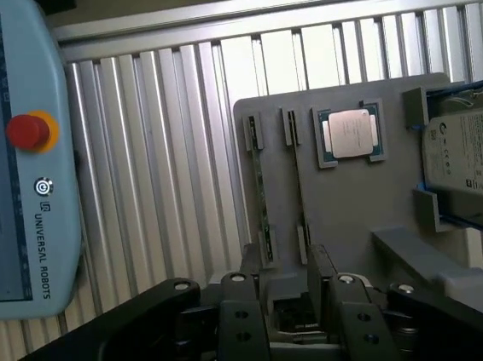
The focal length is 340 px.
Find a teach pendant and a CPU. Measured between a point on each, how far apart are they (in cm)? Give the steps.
Teach pendant: at (21, 234), depth ≈ 30.5 cm
CPU: at (349, 133), depth ≈ 30.8 cm
Gap across the image ≈ 31.5 cm
Depth gap = 30.8 − 30.5 = 0.3 cm
Distance = √(gap across the image² + depth gap²) = √(31.5² + 0.3²) = 31.5 cm
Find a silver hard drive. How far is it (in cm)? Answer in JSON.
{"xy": [477, 152], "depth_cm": 23.5}
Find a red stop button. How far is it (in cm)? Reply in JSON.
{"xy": [28, 131], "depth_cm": 27.6}
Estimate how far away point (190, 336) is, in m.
0.099
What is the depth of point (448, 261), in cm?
22.1
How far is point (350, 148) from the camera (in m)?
0.309
